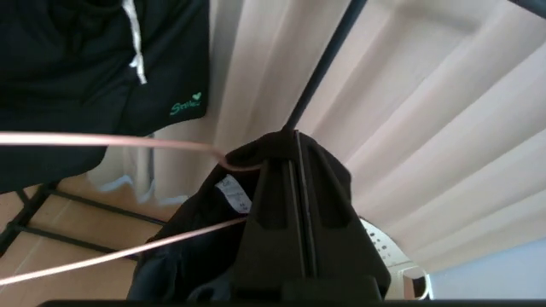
**Question:** Point (76, 204) to point (130, 220), how far (m)?
**Answer:** 0.238

**Question:** What depth does the camera see point (65, 209) at (m)?
**Answer:** 1.160

**Question:** Checking: how far is point (473, 177) from my camera right now (m)?
**Answer:** 0.838

**Question:** Point (76, 204) or point (107, 131): which one is nearer the camera?
**Answer:** point (107, 131)

